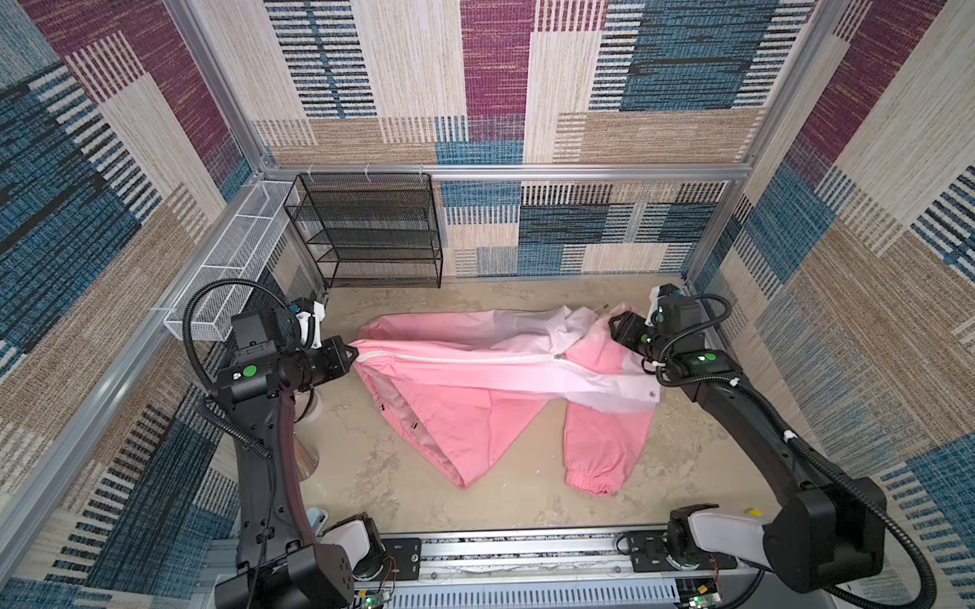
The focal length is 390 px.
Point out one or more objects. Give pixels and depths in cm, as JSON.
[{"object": "black wire shelf rack", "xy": [363, 230], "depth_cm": 111.9}]
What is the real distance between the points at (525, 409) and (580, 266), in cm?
53.2
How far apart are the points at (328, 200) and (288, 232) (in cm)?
15.2
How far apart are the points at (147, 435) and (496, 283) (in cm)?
87.4
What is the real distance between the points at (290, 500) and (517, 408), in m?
0.593
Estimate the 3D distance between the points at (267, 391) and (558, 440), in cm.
63.5
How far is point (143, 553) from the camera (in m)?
0.626
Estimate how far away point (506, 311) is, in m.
1.114
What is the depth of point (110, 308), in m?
0.577
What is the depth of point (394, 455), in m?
0.883
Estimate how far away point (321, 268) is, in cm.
121.4
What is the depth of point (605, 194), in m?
1.047
